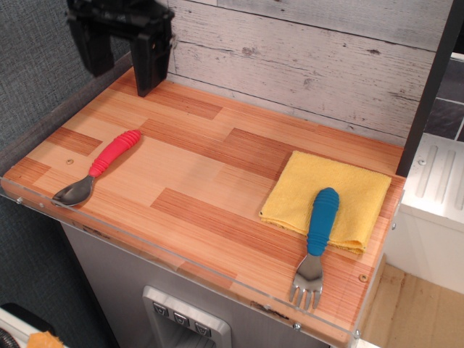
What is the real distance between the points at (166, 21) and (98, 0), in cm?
5.4
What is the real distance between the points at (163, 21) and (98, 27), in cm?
6.4
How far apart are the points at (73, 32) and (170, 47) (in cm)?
8.6
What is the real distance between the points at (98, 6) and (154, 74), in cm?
6.2
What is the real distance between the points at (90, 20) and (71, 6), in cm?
2.1
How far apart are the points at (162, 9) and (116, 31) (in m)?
0.046
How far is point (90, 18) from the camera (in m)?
0.351
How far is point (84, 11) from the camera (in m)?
0.350
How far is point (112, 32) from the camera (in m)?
0.347
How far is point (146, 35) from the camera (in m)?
0.323
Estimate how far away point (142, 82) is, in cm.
35.3
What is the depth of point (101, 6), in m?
0.325
